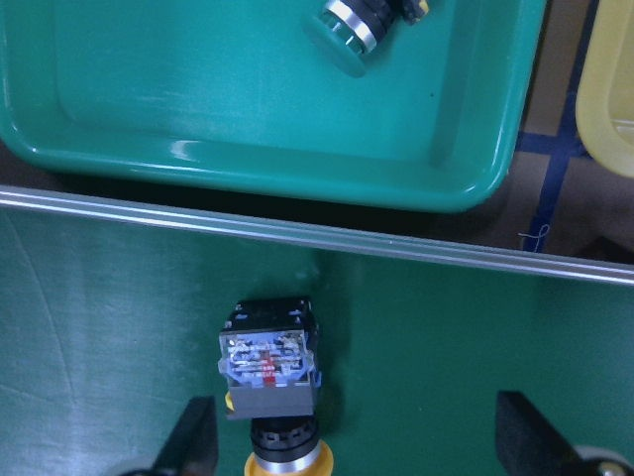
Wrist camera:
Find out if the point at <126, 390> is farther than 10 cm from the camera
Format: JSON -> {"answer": true}
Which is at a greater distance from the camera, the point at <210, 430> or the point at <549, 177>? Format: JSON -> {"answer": "point at <549, 177>"}
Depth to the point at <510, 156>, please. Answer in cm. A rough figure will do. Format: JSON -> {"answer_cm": 21}
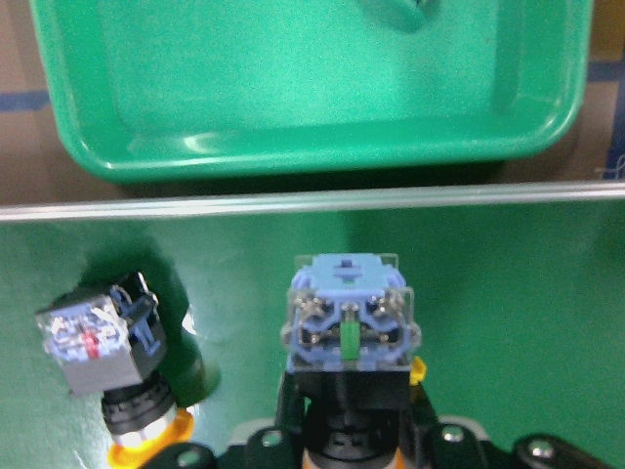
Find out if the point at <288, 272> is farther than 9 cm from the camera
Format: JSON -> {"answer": true}
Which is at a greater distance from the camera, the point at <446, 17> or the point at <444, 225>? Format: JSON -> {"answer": "point at <446, 17>"}
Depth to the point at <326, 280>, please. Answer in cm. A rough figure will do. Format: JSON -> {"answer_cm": 14}
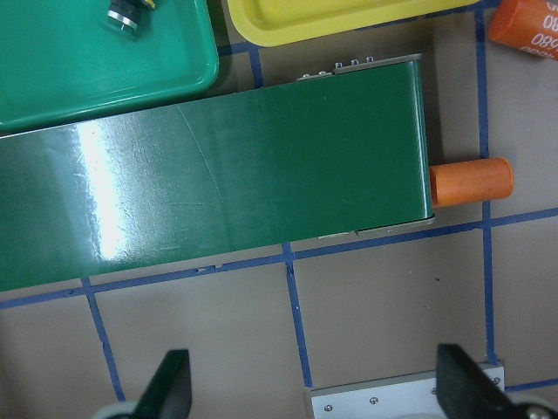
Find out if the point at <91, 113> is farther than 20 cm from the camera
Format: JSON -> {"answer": true}
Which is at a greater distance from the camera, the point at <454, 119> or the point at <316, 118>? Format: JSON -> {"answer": "point at <454, 119>"}
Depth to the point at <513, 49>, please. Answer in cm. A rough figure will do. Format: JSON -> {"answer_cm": 43}
